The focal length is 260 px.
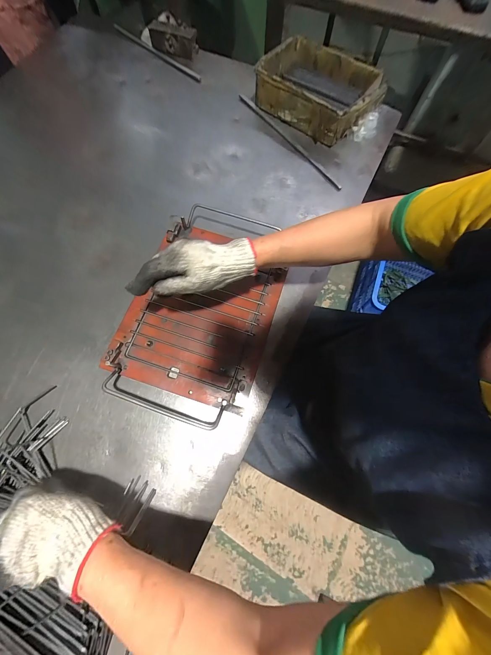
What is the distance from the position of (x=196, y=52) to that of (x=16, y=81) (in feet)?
1.918

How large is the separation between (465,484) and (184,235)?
19.94 inches

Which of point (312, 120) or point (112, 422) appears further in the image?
point (312, 120)

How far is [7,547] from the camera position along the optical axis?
0.258 m

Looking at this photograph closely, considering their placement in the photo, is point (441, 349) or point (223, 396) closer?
point (441, 349)

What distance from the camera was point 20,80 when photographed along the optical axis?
786mm

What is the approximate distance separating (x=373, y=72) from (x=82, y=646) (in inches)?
42.03

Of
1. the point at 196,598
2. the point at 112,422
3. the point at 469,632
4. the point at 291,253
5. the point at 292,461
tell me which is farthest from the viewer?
the point at 292,461

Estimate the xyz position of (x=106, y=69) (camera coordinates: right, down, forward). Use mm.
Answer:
(-365, -675, 672)

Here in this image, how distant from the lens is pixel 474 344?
0.207 meters

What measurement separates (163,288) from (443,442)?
0.324m

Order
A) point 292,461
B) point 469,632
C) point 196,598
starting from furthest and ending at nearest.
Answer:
point 292,461 → point 196,598 → point 469,632

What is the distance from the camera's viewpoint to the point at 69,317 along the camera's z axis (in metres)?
0.446

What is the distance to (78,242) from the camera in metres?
0.504

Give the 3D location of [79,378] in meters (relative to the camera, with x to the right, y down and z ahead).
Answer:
(-0.275, 0.084, 0.424)

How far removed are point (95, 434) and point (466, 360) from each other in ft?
1.557

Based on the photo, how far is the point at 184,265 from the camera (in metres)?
0.317

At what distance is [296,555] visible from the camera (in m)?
0.930

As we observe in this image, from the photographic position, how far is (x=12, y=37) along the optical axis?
2.390ft

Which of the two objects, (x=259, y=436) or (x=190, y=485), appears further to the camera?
(x=259, y=436)

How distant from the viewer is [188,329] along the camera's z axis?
43.9 cm

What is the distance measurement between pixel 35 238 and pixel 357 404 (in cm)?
63.6

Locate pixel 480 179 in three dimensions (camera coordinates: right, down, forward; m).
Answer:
(0.224, -0.141, 0.244)
